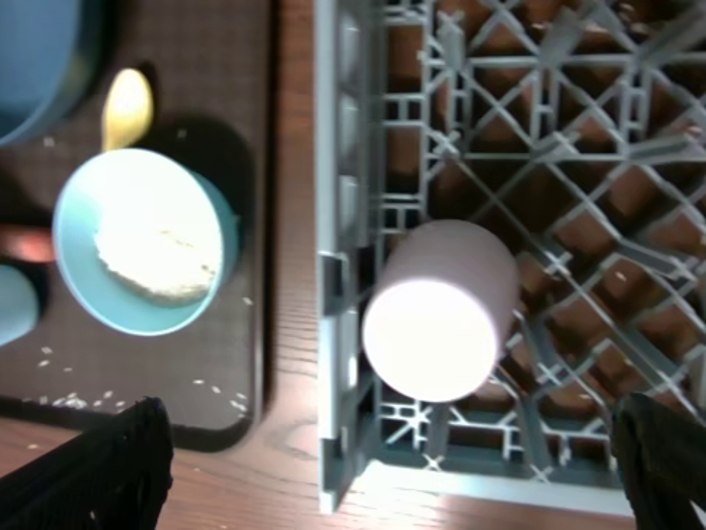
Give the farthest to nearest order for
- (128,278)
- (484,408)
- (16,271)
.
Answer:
(16,271) → (128,278) → (484,408)

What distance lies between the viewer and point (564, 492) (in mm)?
293

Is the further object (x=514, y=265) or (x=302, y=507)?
(x=302, y=507)

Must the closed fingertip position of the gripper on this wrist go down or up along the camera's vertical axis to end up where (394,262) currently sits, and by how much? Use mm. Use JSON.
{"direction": "up", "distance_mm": 35}

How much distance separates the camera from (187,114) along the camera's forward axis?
33.9 cm

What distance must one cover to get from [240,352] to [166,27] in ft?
0.765

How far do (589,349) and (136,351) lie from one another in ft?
1.083

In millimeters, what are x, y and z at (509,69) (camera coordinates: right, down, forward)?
(93, -116, 276)

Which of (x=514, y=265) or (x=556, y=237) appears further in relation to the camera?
(x=556, y=237)

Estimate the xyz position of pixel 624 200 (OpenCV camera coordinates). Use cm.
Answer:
(16.5, -3.9, 27.7)

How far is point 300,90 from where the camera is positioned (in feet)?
1.048

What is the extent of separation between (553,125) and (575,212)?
5.3 centimetres

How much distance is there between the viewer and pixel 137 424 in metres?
0.089

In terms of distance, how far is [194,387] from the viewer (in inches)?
14.74

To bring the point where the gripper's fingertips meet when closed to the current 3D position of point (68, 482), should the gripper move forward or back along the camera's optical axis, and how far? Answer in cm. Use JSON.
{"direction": "back", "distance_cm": 2.4}

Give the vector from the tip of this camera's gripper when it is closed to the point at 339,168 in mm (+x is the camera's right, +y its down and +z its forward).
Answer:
(-12, -80, 130)

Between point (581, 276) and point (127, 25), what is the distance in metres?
0.350

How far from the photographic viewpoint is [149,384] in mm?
384

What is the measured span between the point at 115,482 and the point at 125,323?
0.896ft

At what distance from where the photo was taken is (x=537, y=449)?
0.846 feet

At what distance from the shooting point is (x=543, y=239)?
27.7cm

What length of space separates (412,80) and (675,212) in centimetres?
17.4

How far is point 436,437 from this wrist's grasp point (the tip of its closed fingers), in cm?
18.1

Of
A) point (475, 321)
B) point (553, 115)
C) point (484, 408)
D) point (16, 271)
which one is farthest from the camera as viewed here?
point (16, 271)

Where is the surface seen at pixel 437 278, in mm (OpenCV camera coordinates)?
(35, 6, 191)

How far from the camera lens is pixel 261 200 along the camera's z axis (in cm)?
33.1

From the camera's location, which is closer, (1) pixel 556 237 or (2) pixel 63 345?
(1) pixel 556 237
